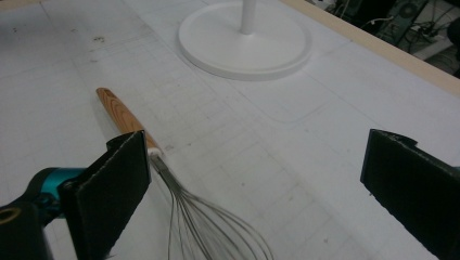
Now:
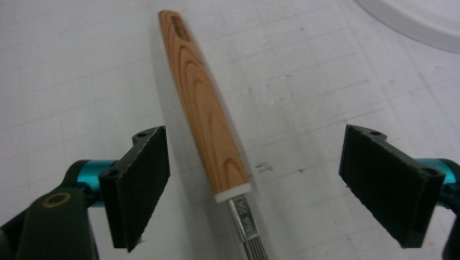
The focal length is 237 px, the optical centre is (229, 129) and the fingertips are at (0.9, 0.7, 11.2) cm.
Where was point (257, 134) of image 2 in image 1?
[162, 133]
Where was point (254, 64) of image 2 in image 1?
[155, 104]
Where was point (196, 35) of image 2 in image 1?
[120, 98]
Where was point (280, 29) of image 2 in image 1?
[167, 87]
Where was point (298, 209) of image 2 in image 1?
[191, 161]
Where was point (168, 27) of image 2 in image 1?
[103, 94]
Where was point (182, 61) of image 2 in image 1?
[113, 106]
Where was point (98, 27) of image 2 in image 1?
[56, 106]
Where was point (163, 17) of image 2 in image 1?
[99, 91]
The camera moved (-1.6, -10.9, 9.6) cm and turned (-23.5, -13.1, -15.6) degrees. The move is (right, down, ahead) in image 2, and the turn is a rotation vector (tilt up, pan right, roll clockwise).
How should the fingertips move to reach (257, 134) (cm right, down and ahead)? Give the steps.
In image 1: (162, 133)
Lens distortion: small
Corrected for the turn = (162, 133) rotated by (23.5, 13.1, 15.6) degrees = (230, 21)
Shift in y = 21 - 134 = -113 px
Pixels from centre = 21 - 129 = -108 px
Depth = (focal length × move down - pixels from centre × move ahead) / shift = (237 × (-10.9) - (-108) × 9.6) / (-113) = (-2583.3 - (-1036.8)) / (-113) = -1546.5 / (-113) = 13.7 cm
Right of the camera = (x - centre x) × depth / focal length = (257 - 229) × 13.7 / 237 = 1.6 cm
Down from the camera = (y - centre y) × depth / focal length = (134 - 129) × 13.7 / 237 = 0.3 cm
Offset = (right, down, depth) - fingertips = (1.6, 0.3, 13.7) - (0.9, 0.7, 11.2) = (0.7, -0.4, 2.5) cm
Would closing now pinch that exact spot? no
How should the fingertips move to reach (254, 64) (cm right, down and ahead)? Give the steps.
In image 1: (155, 104)
Lens distortion: small
Corrected for the turn = (155, 104) rotated by (23.5, 13.1, 15.6) degrees = (229, -16)
Shift in y = -16 - 64 = -80 px
Pixels from centre = -16 - 129 = -145 px
Depth = (focal length × move down - pixels from centre × move ahead) / shift = (237 × (-10.9) - (-145) × 9.6) / (-80) = (-2583.3 - (-1392)) / (-80) = -1191.3 / (-80) = 14.9 cm
Right of the camera = (x - centre x) × depth / focal length = (254 - 229) × 14.9 / 237 = 1.6 cm
Down from the camera = (y - centre y) × depth / focal length = (64 - 129) × 14.9 / 237 = -4.1 cm
Offset = (right, down, depth) - fingertips = (1.6, -4.1, 14.9) - (0.9, 0.7, 11.2) = (0.7, -4.8, 3.7) cm
Would closing now pinch that exact spot? no
